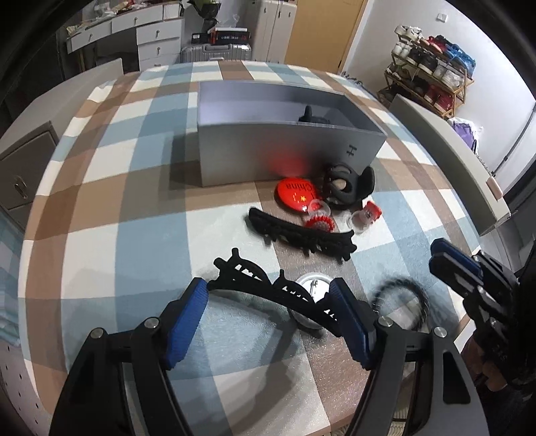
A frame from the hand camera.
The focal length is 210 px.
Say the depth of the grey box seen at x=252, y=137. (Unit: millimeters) 142 mm
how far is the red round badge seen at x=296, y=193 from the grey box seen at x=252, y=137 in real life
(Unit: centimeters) 6.4 cm
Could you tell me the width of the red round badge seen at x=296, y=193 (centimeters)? 3.3 cm
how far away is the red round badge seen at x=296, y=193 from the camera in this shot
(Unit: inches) 7.1 in
